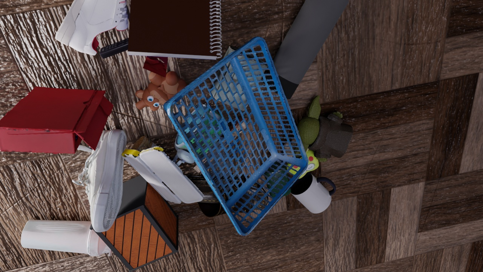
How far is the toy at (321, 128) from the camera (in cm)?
89.8
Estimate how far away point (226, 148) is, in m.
0.708
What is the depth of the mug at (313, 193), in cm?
97.5
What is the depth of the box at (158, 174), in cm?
84.3
